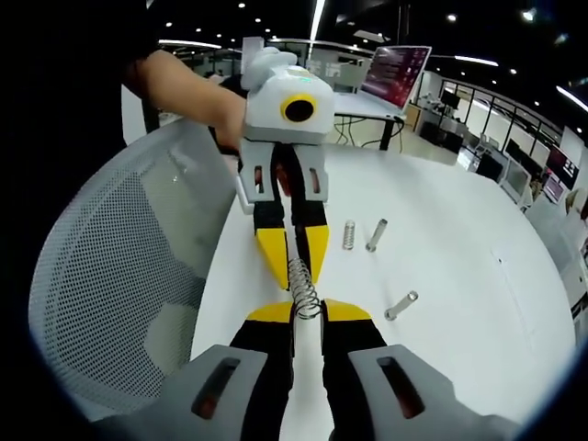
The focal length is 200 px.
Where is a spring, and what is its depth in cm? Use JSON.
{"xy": [307, 303], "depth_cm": 11.8}
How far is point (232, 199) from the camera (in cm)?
36.0
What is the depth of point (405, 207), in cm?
37.9
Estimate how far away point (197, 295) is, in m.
0.23
